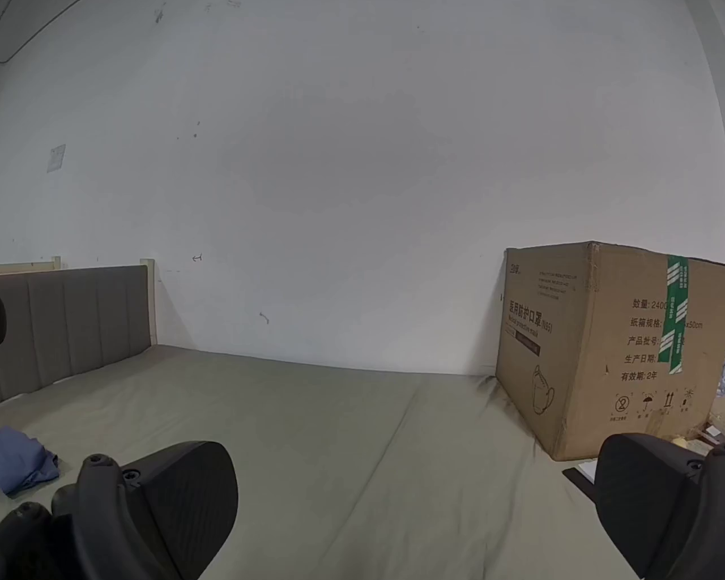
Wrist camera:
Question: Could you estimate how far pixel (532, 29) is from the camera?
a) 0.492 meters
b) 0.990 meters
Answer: b

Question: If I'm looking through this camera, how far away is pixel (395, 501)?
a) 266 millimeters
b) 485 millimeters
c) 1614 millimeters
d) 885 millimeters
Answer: b

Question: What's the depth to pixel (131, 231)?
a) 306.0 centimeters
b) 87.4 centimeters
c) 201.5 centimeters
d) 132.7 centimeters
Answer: d

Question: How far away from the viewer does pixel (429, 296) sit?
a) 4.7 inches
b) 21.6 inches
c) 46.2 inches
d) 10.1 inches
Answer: c

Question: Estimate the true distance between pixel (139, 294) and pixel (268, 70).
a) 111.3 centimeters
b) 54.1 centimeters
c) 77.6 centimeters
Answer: a

